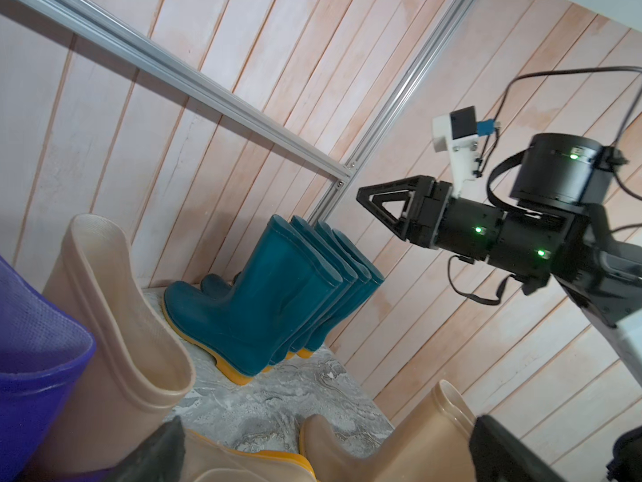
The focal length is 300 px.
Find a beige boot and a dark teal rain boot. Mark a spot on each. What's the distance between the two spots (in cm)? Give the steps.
Beige boot: pixel (413, 481), depth: about 39.2 cm
Dark teal rain boot: pixel (239, 325), depth: about 51.0 cm
Difference in the image plane: about 31.3 cm
Depth difference = 51.0 - 39.2 = 11.8 cm
Total distance = sqrt(difference in the image plane^2 + depth difference^2) = sqrt(31.3^2 + 11.8^2) = 33.5 cm
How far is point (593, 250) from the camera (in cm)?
26.4
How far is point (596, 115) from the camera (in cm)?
61.7
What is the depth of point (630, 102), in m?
0.59
